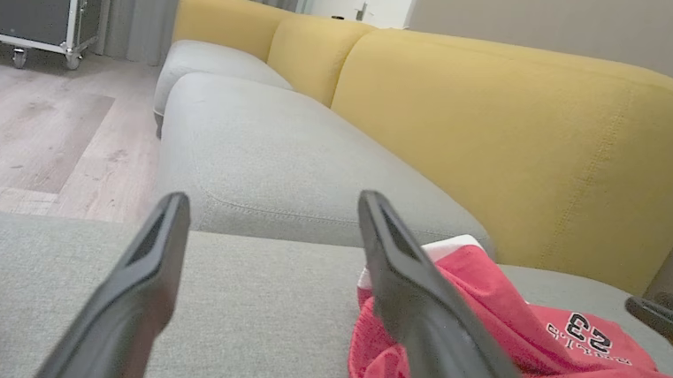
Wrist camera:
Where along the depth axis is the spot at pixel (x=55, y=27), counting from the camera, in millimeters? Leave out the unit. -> 2018
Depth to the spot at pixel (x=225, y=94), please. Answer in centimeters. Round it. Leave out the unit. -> 113
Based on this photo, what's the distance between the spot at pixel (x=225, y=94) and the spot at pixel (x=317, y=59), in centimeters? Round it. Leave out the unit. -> 83
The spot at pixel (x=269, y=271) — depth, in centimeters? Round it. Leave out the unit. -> 38
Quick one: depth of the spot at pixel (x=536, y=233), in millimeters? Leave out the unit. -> 816
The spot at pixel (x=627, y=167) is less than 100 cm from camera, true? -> yep
